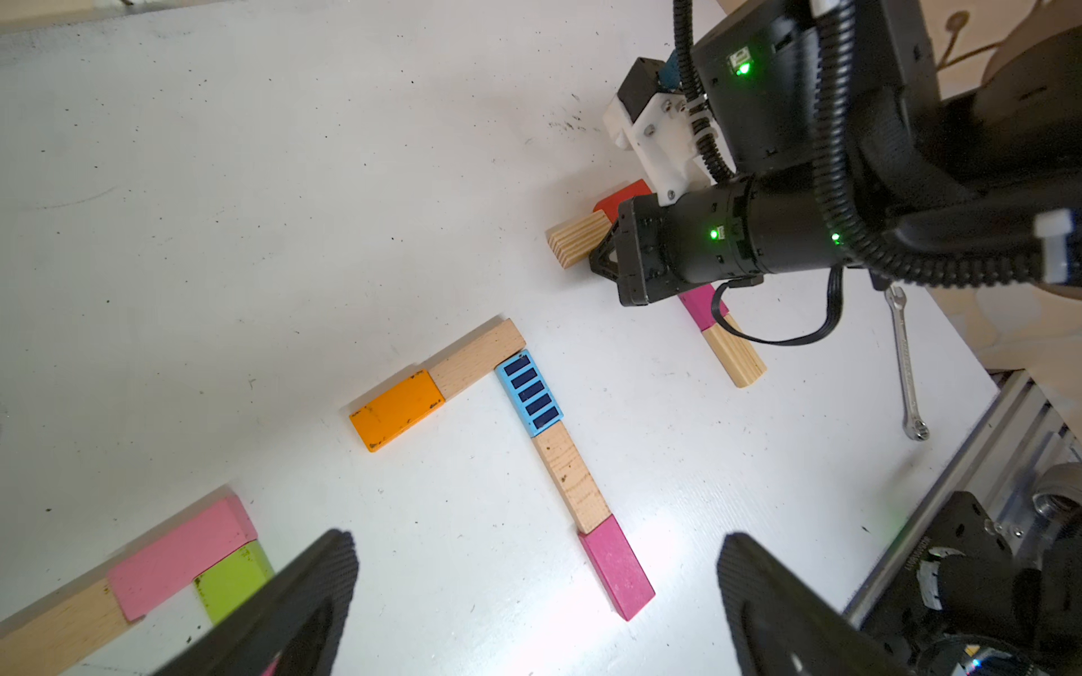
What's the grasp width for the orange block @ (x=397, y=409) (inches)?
1.1

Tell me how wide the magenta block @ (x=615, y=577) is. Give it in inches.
1.2

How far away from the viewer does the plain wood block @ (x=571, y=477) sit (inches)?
10.9

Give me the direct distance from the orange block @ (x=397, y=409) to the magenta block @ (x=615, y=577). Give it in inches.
7.4

